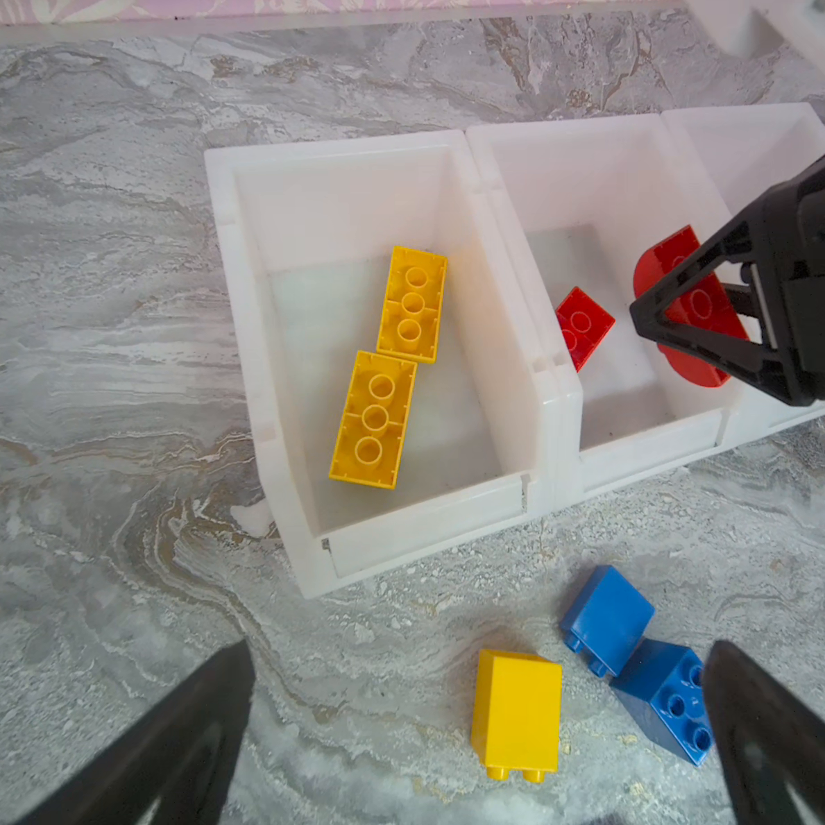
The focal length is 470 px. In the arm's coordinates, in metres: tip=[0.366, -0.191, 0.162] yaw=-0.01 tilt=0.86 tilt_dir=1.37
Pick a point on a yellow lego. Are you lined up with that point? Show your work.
Yellow lego: at (517, 699)
Spot straight below the gripper: (408, 628)
Gap right in the picture: about 0.045 m
Gap up in the picture: about -0.026 m
Picture right, in the arm's axes = (cos(yaw), sin(yaw)) = (cos(-0.01), sin(-0.01)) = (1.000, -0.010)
Picture up, in the arm's axes = (-sin(yaw), cos(yaw)) = (0.010, 1.000)
Move = gap right * picture right + gap up * picture up = 0.045 * (1.000, -0.010) + (-0.026) * (0.010, 1.000) = (0.045, -0.026) m
Target = tip + move = (0.366, -0.191) + (0.045, -0.026) = (0.411, -0.217) m
Distance to move = sqrt(0.045^2 + (-0.026)^2) = 0.052 m
Lined up (within 0.02 m)? 0.052 >= 0.02, so no
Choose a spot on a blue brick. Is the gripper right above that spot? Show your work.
Blue brick: at (610, 615)
Spot straight below the gripper: (408, 628)
Gap right in the picture: about 0.100 m
Gap up in the picture: about 0.005 m
Picture right, in the arm's axes = (cos(yaw), sin(yaw)) = (cos(-0.01), sin(-0.01)) = (1.000, -0.010)
Picture up, in the arm's axes = (-sin(yaw), cos(yaw)) = (0.010, 1.000)
Move = gap right * picture right + gap up * picture up = 0.100 * (1.000, -0.010) + 0.005 * (0.010, 1.000) = (0.100, 0.004) m
Target = tip + move = (0.366, -0.191) + (0.100, 0.004) = (0.466, -0.187) m
Distance to move = sqrt(0.100^2 + 0.004^2) = 0.100 m
Lined up (within 0.02 m)? 0.100 >= 0.02, so no
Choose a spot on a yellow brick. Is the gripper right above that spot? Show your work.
Yellow brick: at (415, 285)
Spot straight below the gripper: (408, 628)
Gap right in the picture: about -0.006 m
Gap up in the picture: about 0.173 m
Picture right, in the arm's axes = (cos(yaw), sin(yaw)) = (cos(-0.01), sin(-0.01)) = (1.000, -0.010)
Picture up, in the arm's axes = (-sin(yaw), cos(yaw)) = (0.010, 1.000)
Move = gap right * picture right + gap up * picture up = -0.006 * (1.000, -0.010) + 0.173 * (0.010, 1.000) = (-0.004, 0.173) m
Target = tip + move = (0.366, -0.191) + (-0.004, 0.173) = (0.362, -0.018) m
Distance to move = sqrt((-0.004)^2 + 0.173^2) = 0.173 m
Lined up (within 0.02 m)? 0.173 >= 0.02, so no
